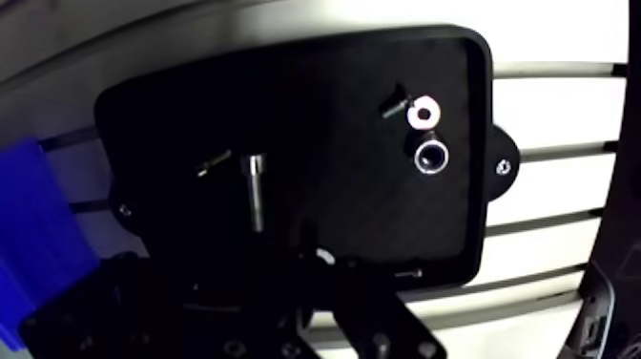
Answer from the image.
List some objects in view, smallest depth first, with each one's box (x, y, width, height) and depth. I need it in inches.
- small black screw: [380, 84, 33, 34]; 6.6 in
- silver metal washer: [406, 95, 35, 36]; 6.7 in
- metal cylindrical bushing: [405, 131, 44, 45]; 7.0 in
- silver bolt: [496, 158, 15, 18]; 7.0 in
- silver bolt: [241, 154, 24, 79]; 7.1 in
- blue plastic bin: [0, 139, 98, 211]; 7.4 in
- black tray: [95, 27, 397, 262]; 7.6 in

